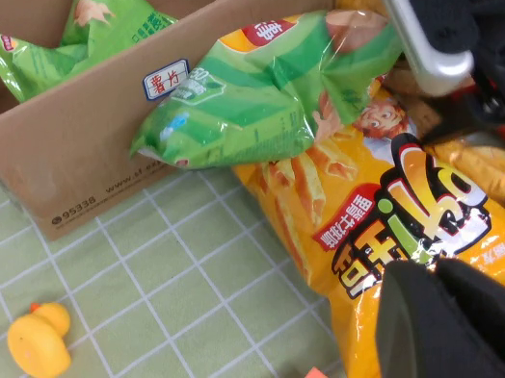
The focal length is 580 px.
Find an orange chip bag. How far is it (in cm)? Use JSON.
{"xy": [366, 200], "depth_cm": 38.2}
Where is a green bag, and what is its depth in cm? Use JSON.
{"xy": [109, 19], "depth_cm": 52.3}
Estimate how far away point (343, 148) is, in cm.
40.4
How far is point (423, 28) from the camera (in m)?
0.276
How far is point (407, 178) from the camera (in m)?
0.388
